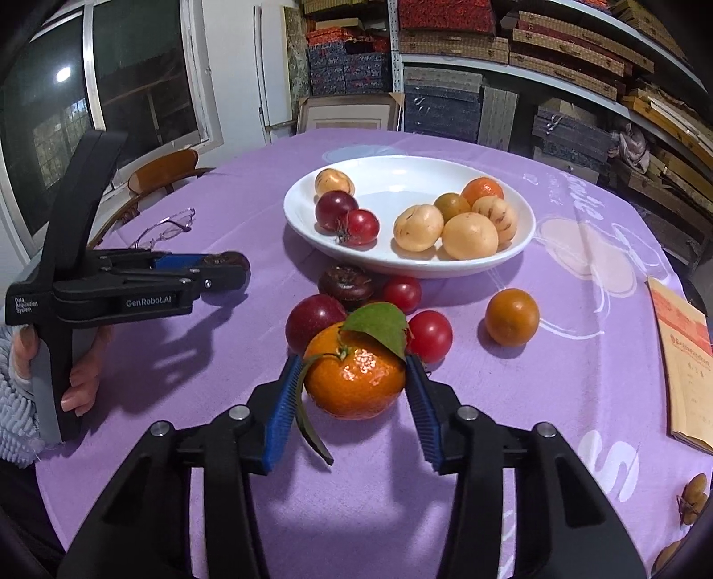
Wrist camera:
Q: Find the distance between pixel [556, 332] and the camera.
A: 16.8 centimeters
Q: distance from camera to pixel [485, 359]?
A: 16.2 centimeters
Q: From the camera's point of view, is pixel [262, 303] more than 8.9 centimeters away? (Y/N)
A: Y
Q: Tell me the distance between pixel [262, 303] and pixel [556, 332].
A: 23.7 centimeters
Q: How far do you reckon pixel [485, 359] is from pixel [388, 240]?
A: 13.6 centimeters
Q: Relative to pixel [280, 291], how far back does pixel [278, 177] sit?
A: 20.4 centimeters
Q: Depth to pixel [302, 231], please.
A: 20.7 centimeters
